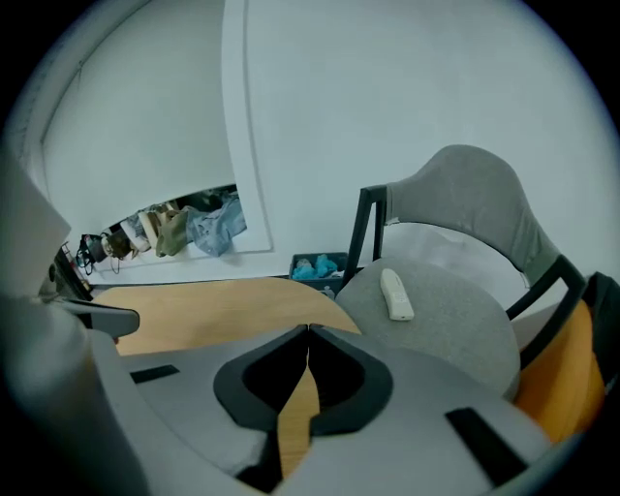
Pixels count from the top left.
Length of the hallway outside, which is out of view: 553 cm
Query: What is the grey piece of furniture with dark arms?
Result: It is a chair.
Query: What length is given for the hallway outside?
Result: 553 cm
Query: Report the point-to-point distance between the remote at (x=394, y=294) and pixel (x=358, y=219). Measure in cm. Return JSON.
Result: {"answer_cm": 16.6}
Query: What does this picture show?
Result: A gripper's view of a room with a wooden surface, a grey chair holding a pale handheld object, and a pile of assorted items by a white wall.
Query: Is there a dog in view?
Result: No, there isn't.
